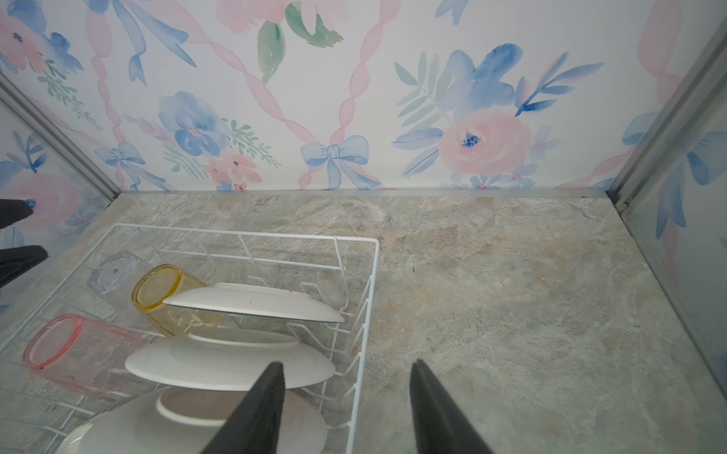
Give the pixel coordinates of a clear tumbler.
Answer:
[114, 272]

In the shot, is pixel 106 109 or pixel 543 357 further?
pixel 106 109

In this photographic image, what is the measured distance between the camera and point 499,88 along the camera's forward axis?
0.405 meters

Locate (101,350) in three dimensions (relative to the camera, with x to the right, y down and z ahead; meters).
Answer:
(-0.351, 0.156, 0.326)

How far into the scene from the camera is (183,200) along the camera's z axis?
2.025 ft

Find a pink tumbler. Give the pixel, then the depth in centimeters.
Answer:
(70,354), 28.2 centimeters

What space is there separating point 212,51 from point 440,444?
1.814 feet

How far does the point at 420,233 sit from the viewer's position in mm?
462

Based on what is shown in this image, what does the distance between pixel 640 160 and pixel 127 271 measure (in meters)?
0.781

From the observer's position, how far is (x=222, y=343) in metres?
0.227

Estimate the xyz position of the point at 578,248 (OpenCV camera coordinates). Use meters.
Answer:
(0.316, 0.030, 0.407)

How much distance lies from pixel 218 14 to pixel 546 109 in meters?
0.518

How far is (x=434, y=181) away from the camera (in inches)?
21.28

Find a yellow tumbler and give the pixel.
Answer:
(157, 292)

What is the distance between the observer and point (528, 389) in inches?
11.94

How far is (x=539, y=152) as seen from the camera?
467 millimetres

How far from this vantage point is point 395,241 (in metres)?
0.456

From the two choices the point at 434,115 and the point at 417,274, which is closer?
the point at 417,274

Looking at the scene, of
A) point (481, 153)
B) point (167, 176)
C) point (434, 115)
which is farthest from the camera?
point (167, 176)

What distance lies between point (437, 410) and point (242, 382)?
16.8cm
